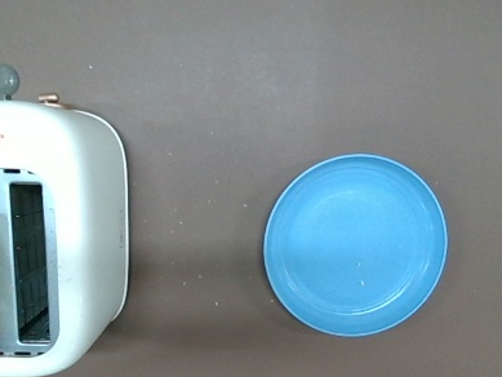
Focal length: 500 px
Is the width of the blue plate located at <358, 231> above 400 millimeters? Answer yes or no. No
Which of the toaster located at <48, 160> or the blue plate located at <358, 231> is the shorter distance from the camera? toaster
